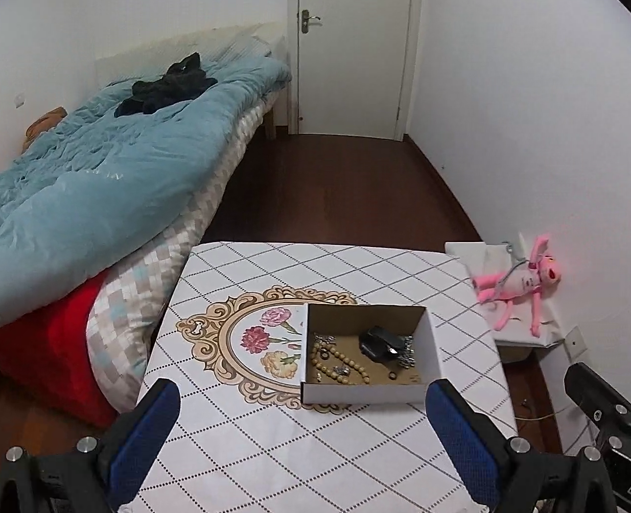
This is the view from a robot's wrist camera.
Depth reading at the spot at pixel (363,378) (mm)?
392 mm

What's the z-distance of the spot at pixel (498,285) from the camera (mm)?
840 mm

I'd like the distance from the camera to the spot at pixel (554,265). Give it in mm.
721 mm

Say the depth of the spot at pixel (271,336). Give it in mm.
441 mm

How far away does the spot at pixel (444,484) sit from the point where this was shot (mm)?
277 mm

Estimate the true distance between the spot at pixel (444,484) and the spot at pixel (463,215). Give it in mm.
1415 mm

What's the depth of the spot at pixel (320,463) in this frame (mm)?
304 mm

Is the spot at pixel (463,215) nearer than 600 mm to the camera or not? Answer yes or no.
no

